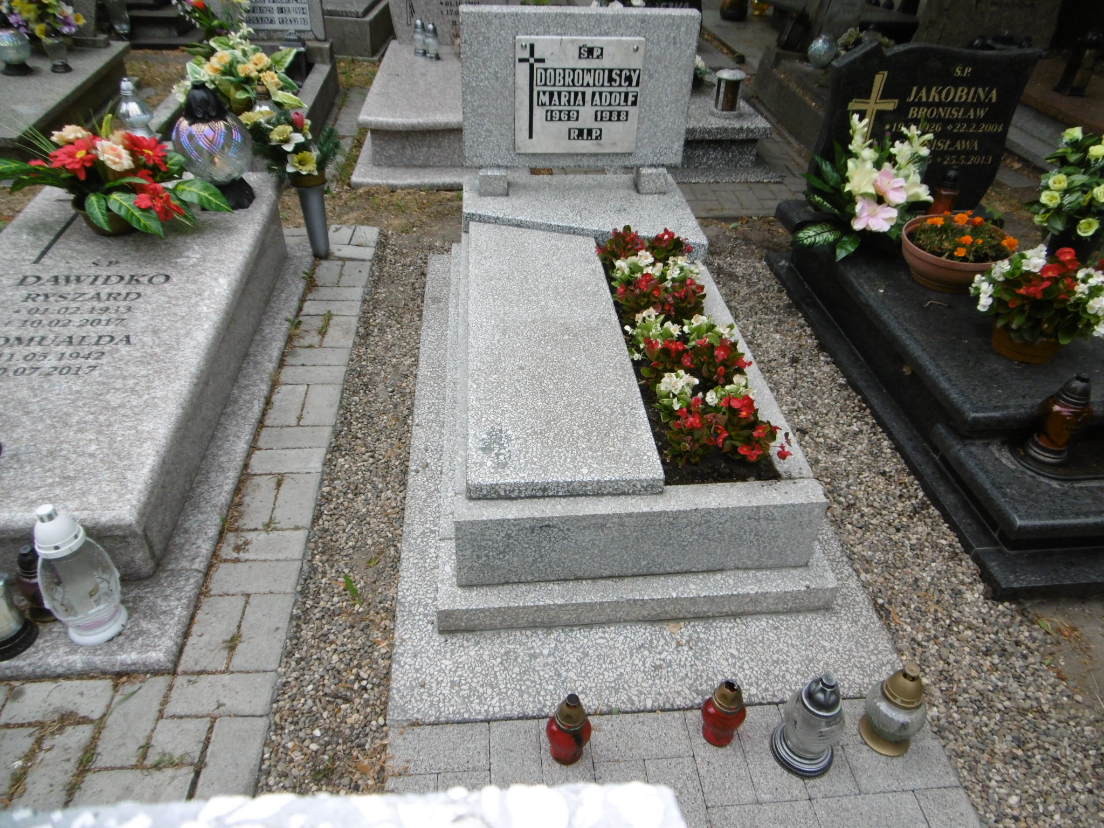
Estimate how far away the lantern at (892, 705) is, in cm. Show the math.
Opposite edges: (908, 664), (883, 755)
Real size ≈ 18.4 cm
Size in the image = √((908 - 883)² + (755 - 664)²) = 94 px
Focal length ≈ 760 px
Depth = focal length × real size / size in the image = 760 × 18.4 / 94 = 148.8 cm
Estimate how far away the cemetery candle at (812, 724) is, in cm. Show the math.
Opposite edges: (832, 673), (792, 773)
Real size ≈ 20.3 cm
Size in the image = √((832 - 792)² + (773 - 673)²) = 108 px
Depth = focal length × real size / size in the image = 760 × 20.3 / 108 = 142.9 cm
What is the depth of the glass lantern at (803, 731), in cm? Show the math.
Opposite edges: (834, 675), (788, 771)
Real size ≈ 20.1 cm
Size in the image = √((834 - 788)² + (771 - 675)²) = 106 px
Depth = focal length × real size / size in the image = 760 × 20.1 / 106 = 144.1 cm
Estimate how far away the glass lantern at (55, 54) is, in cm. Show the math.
Opposite edges: (51, 36), (63, 72)
Real size ≈ 21.0 cm
Size in the image = √((63 - 51)² + (72 - 36)²) = 38 px
Depth = focal length × real size / size in the image = 760 × 21.0 / 38 = 420.0 cm
